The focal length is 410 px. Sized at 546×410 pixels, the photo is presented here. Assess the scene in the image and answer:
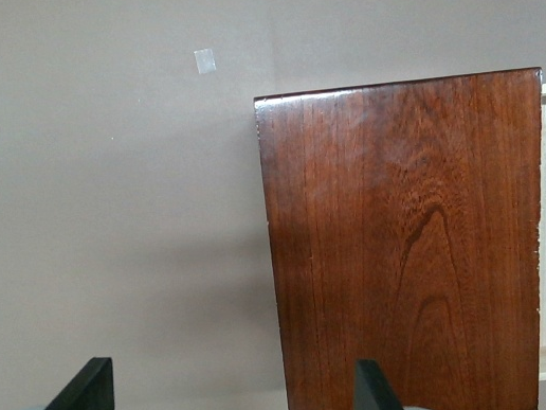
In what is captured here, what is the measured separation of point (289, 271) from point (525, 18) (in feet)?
1.592

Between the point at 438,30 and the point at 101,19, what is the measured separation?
0.452 m

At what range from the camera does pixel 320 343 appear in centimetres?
40.1

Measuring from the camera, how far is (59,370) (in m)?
0.610

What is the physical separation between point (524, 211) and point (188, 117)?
412mm

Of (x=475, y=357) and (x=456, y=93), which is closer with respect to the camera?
(x=456, y=93)

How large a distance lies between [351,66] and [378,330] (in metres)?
0.350

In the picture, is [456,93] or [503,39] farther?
[503,39]

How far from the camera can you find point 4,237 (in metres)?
0.576

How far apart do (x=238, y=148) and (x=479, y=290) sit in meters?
0.343

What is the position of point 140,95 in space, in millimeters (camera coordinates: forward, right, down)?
(555, -181, -148)

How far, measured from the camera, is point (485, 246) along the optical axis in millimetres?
391

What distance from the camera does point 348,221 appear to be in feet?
1.255

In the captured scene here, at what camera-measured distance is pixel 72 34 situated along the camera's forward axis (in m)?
0.539

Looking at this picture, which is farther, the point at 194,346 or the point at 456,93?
the point at 194,346

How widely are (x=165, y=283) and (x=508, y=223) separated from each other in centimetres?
44.3

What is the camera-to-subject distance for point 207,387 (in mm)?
625

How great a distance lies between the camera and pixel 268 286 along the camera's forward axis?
60.4cm

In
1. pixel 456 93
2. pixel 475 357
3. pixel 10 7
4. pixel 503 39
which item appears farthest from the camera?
pixel 503 39

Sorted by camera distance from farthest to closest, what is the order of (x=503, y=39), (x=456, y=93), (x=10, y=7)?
1. (x=503, y=39)
2. (x=10, y=7)
3. (x=456, y=93)

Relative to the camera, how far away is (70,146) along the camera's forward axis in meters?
0.561

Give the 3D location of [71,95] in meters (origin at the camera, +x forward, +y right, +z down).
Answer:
(0.551, -0.275, -0.149)

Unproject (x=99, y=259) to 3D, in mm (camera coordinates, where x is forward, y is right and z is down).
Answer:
(587, -252, 79)
